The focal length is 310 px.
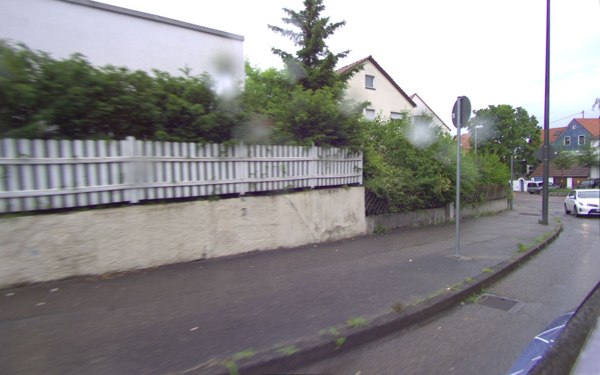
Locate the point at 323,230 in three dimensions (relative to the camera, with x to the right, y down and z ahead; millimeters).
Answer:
(635, 1020, 7039)

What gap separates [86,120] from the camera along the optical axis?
14.6 ft

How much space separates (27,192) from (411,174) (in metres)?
8.88

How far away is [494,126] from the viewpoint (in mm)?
57040

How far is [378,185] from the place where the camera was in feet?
27.2

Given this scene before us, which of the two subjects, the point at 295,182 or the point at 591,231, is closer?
the point at 295,182

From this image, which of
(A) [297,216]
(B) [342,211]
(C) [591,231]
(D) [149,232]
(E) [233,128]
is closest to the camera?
(D) [149,232]

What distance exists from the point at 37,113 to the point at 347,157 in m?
5.87

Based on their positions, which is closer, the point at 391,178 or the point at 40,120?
the point at 40,120

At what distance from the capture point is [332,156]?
7.24 meters

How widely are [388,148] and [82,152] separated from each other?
8.74 meters

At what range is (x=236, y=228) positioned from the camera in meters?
5.62

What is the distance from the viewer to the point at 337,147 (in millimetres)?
7528

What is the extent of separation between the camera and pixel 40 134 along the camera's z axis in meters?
4.22

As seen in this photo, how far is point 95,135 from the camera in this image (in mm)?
4423

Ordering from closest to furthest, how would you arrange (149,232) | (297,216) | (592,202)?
(149,232)
(297,216)
(592,202)

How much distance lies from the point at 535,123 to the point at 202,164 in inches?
2729

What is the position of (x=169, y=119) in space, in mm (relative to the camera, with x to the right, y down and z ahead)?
(-2169, -1068, 5314)

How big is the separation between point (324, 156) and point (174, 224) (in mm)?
3576

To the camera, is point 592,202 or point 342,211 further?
point 592,202

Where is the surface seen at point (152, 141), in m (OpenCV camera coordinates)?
(-2.19, -0.63, 4.72)

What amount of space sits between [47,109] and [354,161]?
20.6ft

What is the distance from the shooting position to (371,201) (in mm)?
8719
